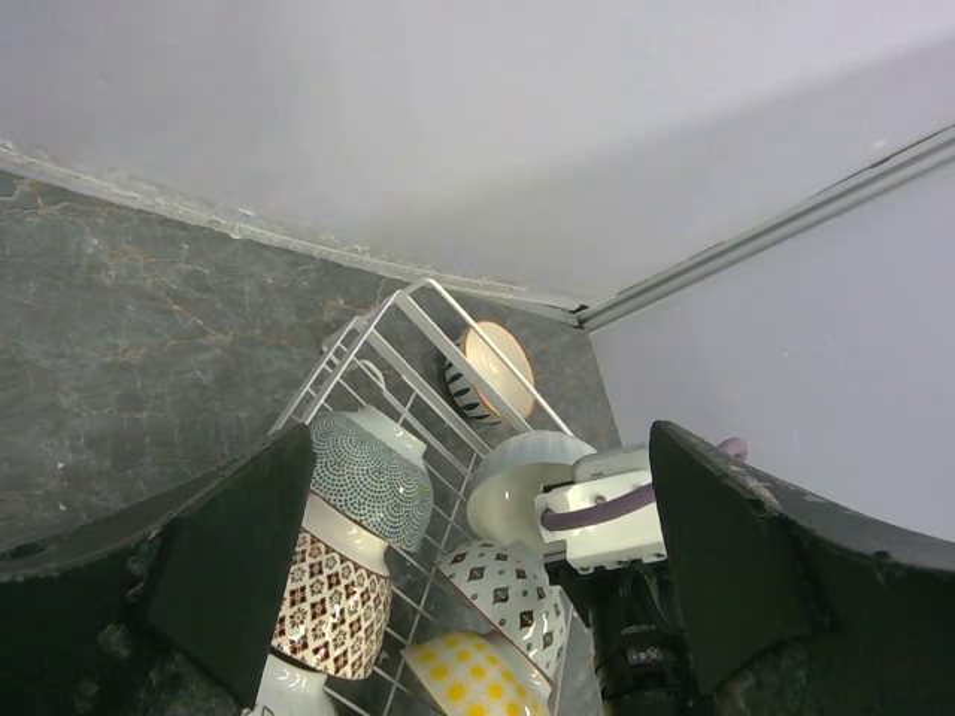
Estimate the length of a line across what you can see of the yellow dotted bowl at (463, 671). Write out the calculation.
Real size: about 8.0 cm
Edges: (414, 673), (539, 673)
Size in pixels = 539 - 414 = 125 px
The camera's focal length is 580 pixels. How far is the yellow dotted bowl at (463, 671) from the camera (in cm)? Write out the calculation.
Depth = focal length * real size / size in pixels = 580 * 8.0 / 125 = 37.1 cm
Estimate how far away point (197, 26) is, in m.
0.312
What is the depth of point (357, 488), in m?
0.322
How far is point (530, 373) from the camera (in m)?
0.656
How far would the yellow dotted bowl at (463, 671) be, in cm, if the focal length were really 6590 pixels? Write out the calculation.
Depth = focal length * real size / size in pixels = 6590 * 8.0 / 125 = 421.8 cm
